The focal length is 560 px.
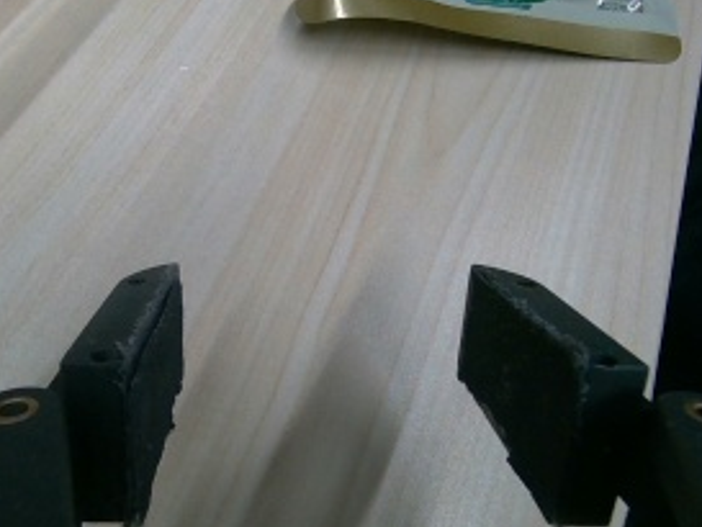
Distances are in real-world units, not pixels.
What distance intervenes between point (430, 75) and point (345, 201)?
0.051m

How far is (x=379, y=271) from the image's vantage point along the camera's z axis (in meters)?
0.139

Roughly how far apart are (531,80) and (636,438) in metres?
0.127

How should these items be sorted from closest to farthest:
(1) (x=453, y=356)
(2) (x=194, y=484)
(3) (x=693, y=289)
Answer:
(2) (x=194, y=484), (1) (x=453, y=356), (3) (x=693, y=289)

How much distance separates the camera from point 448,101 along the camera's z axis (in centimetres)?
16.4

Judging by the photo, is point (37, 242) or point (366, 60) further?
point (366, 60)

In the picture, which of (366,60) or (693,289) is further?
(693,289)

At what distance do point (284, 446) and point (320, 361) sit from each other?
20 millimetres

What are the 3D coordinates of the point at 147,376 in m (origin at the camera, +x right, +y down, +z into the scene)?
(-0.028, 0.015, 0.073)

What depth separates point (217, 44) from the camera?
0.153 m

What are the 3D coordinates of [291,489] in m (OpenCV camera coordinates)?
(-0.013, 0.048, 0.116)

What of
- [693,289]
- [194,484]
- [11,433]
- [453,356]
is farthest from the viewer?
[693,289]

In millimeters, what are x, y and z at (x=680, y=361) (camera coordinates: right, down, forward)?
(120, 36, 222)

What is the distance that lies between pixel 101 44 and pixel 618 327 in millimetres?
154

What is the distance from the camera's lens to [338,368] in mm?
128

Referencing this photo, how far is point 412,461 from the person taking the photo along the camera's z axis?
0.407 ft

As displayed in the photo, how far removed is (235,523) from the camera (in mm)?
110

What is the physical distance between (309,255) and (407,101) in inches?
2.21

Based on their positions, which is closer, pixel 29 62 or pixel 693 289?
pixel 29 62

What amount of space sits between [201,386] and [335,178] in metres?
0.063

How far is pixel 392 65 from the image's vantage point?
0.540 feet

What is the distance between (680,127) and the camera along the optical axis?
0.181 m

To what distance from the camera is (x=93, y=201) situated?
0.128 meters
